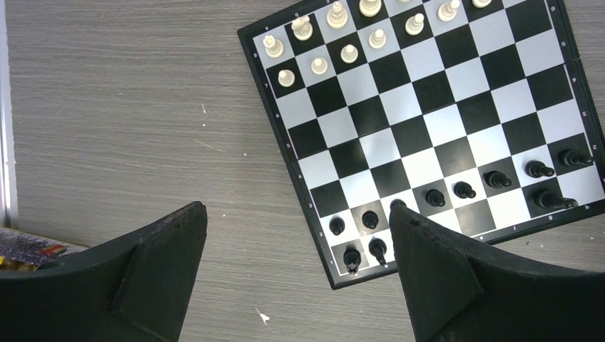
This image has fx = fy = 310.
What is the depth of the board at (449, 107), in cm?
27.8
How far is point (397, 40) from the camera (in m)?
0.285
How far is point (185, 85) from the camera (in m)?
0.334
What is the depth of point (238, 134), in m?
0.332
